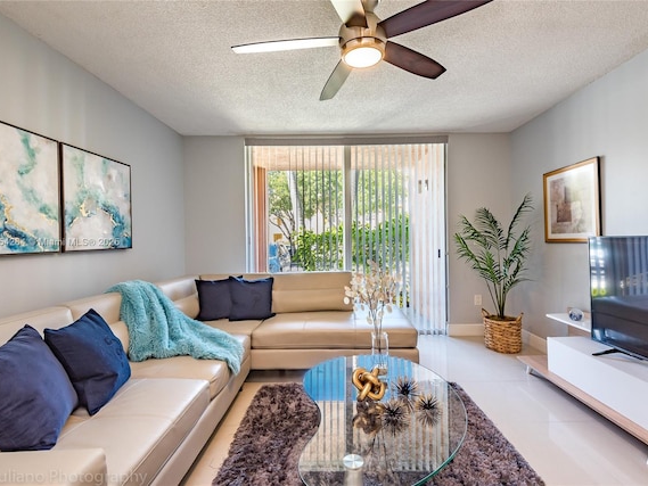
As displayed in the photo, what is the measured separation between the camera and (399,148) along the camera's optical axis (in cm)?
385

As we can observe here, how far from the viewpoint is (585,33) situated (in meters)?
1.90

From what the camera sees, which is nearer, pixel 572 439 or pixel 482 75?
pixel 572 439

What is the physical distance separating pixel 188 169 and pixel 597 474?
4.40m

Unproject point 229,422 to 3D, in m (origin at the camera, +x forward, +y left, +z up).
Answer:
(2.13, 0.63, -1.20)

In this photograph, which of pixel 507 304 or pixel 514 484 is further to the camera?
pixel 507 304

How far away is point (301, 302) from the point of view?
3.26m

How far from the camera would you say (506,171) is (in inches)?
149

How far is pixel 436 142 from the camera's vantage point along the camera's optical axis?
3.78 meters

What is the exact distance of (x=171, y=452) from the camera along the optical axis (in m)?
1.39

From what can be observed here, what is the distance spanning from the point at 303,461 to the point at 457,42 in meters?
2.49

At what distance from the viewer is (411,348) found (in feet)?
8.59

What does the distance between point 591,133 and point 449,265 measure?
6.20 ft

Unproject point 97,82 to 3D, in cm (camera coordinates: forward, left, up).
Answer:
(252, 175, 125)

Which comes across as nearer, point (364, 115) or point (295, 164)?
point (364, 115)

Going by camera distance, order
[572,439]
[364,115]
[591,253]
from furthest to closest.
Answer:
1. [364,115]
2. [591,253]
3. [572,439]

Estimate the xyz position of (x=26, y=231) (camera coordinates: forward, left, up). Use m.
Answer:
(1.89, 1.71, 0.07)

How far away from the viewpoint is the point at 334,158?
3.89m

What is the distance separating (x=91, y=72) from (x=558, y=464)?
3961mm

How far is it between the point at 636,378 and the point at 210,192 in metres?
4.10

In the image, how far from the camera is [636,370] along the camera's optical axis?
1.75 m

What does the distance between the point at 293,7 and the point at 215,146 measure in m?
2.49

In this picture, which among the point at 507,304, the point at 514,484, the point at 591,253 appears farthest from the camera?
the point at 507,304
